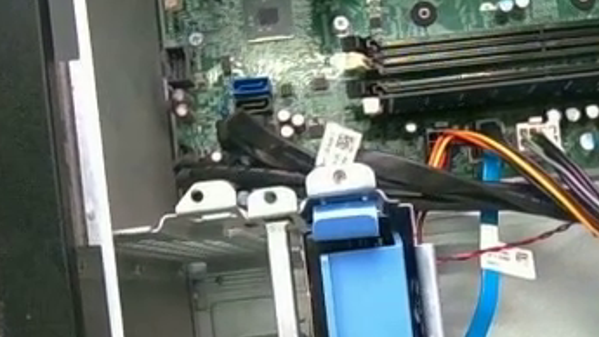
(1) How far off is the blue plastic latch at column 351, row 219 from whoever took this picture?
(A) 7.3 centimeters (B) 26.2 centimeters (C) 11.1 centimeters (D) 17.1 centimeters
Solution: D
